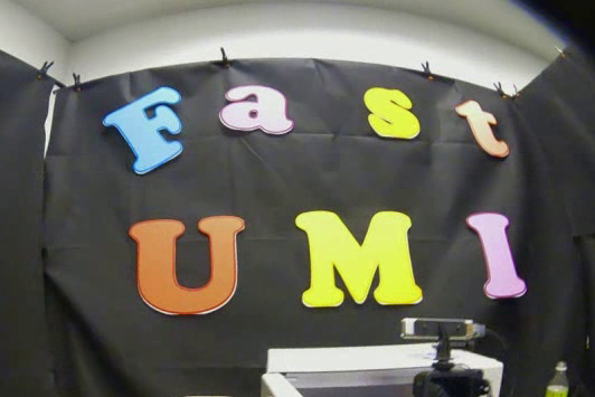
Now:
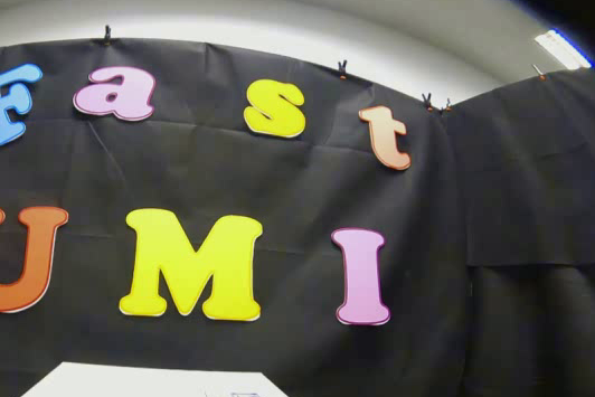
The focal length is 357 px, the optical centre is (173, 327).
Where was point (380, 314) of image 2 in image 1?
[519, 287]
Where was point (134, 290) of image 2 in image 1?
[314, 284]
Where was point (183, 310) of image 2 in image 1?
[359, 299]
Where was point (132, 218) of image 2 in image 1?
[301, 221]
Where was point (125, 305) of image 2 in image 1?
[308, 299]
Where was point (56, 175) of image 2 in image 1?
[223, 187]
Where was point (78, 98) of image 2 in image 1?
[224, 117]
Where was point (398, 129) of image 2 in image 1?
[490, 120]
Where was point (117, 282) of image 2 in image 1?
[297, 279]
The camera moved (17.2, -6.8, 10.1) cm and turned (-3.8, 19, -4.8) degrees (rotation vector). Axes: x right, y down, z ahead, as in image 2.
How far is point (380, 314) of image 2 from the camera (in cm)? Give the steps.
Same point in image 1: (519, 287)
Lens distortion: too large to triangulate
Depth ≈ 85.0 cm
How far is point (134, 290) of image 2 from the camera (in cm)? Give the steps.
Same point in image 1: (314, 284)
Lens distortion: too large to triangulate
Depth ≈ 82.5 cm
